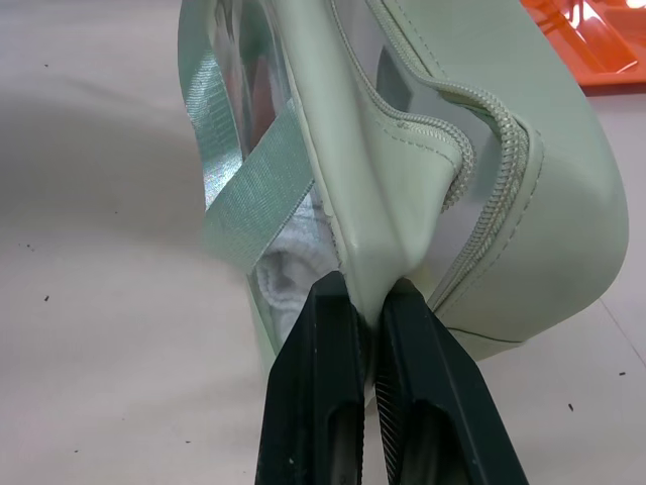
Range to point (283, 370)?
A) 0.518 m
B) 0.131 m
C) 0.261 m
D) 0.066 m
D) 0.066 m
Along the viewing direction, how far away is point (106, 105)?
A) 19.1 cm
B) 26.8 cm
B) 26.8 cm
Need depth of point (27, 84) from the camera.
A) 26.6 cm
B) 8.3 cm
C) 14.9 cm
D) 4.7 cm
A) 26.6 cm
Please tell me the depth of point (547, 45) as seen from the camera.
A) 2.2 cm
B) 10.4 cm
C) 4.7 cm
B) 10.4 cm
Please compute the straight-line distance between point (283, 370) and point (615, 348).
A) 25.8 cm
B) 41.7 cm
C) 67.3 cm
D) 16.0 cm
A) 25.8 cm
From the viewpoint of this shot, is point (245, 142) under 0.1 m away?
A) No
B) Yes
A) No
